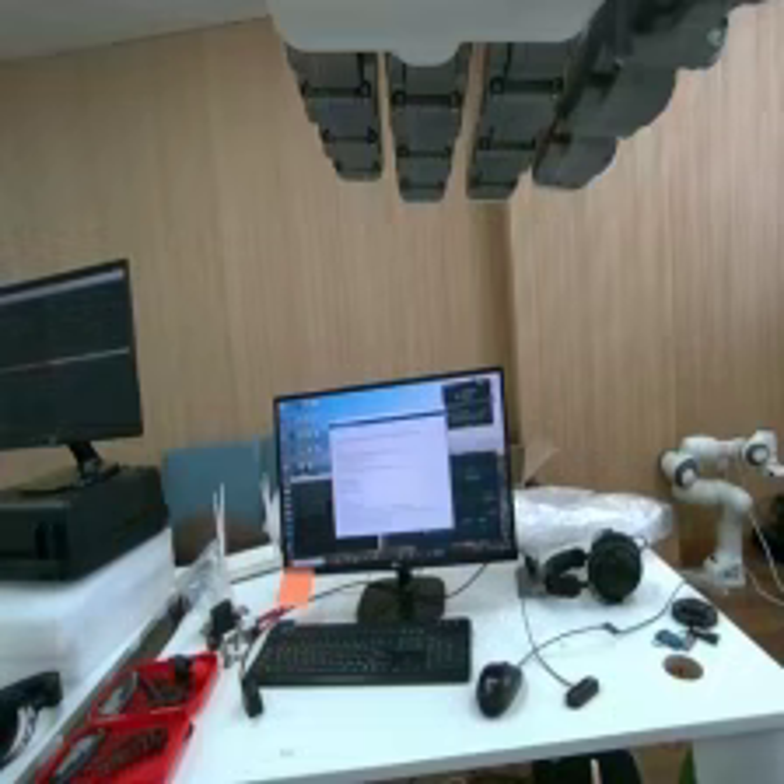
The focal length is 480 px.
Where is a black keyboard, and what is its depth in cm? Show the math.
Pixel: (292, 656)
Edge pixels: (260, 656), (470, 651)
Apparent size = √((470 - 260)² + (656 - 651)²) = 210 px
Physical size ≈ 42.6 cm
Depth = focal length · physical size / apparent size = 480 · 42.6 / 210 = 97.4 cm
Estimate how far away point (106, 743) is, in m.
0.811
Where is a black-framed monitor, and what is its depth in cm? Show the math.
Pixel: (407, 474)
Edge pixels: (283, 507), (510, 489)
Apparent size = √((510 - 283)² + (507 - 489)²) = 228 px
Physical size ≈ 52.4 cm
Depth = focal length · physical size / apparent size = 480 · 52.4 / 228 = 110.3 cm
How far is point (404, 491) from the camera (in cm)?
108.9
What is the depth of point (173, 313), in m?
2.805
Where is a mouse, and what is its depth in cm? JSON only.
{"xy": [498, 684], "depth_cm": 79.8}
